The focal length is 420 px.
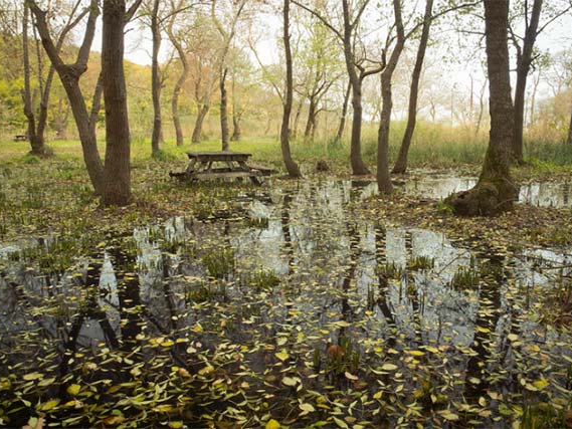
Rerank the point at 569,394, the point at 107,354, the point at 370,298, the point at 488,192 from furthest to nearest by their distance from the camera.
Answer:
1. the point at 488,192
2. the point at 370,298
3. the point at 107,354
4. the point at 569,394

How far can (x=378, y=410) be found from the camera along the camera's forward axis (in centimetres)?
242

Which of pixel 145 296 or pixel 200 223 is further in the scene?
pixel 200 223

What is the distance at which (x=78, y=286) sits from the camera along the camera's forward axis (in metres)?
4.46

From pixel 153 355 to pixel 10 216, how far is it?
6292mm

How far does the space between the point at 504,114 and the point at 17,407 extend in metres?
7.59

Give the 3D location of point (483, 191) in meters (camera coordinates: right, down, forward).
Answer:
(3.41, -0.40, 7.18)

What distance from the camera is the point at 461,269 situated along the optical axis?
4677 mm

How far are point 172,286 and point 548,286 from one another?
3.87 metres

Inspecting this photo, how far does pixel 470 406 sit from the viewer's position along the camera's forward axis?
2.43 meters

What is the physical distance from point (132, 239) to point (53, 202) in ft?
13.0

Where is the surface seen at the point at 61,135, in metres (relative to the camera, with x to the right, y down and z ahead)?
(-22.57, -8.00, 42.96)

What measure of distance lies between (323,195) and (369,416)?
817 centimetres

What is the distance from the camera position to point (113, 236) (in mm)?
6526

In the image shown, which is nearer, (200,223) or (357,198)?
(200,223)

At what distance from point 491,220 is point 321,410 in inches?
221

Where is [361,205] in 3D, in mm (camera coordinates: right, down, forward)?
(1595, -191, 8818)

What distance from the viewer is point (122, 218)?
7.59 meters

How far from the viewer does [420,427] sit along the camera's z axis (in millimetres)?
2269

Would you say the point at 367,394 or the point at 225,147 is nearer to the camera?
the point at 367,394

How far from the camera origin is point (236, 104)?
40.6 metres

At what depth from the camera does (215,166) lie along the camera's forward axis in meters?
18.5

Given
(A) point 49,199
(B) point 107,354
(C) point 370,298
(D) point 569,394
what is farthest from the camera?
(A) point 49,199
